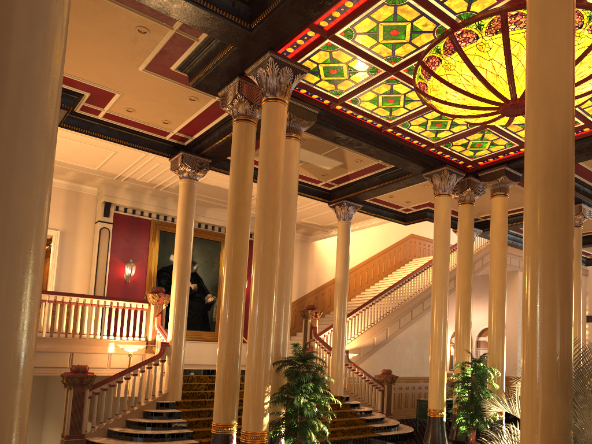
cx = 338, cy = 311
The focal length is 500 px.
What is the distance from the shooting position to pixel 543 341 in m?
3.52

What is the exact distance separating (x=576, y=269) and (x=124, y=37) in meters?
10.9

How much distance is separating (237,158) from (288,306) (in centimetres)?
233

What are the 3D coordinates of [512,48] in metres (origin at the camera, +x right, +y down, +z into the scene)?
(2.18, -3.30, 6.32)

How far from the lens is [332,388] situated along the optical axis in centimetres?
1259

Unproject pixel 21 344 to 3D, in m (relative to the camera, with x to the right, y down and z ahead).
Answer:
(-0.91, 0.10, 1.45)

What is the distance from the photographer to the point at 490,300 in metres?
10.3

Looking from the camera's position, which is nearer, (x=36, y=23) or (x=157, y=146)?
(x=36, y=23)

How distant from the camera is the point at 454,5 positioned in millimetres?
6069

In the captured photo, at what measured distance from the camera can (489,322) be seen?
10.3 metres

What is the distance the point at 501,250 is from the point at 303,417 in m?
5.70

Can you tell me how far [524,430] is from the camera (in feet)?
11.7

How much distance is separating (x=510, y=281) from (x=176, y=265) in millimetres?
15287

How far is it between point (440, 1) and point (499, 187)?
5.03 m

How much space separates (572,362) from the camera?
11.6 ft

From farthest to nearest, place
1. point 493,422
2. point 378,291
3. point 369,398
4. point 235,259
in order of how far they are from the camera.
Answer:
point 378,291 > point 369,398 > point 493,422 > point 235,259

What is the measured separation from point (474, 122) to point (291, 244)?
363 cm

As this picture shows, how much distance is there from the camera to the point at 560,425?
3.45 m

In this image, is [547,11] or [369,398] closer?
[547,11]

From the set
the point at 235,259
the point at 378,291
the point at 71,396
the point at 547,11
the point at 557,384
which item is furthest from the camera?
the point at 378,291

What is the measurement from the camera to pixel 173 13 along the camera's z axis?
5951mm

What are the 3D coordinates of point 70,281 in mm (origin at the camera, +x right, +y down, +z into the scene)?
(-7088, -810, 13434)
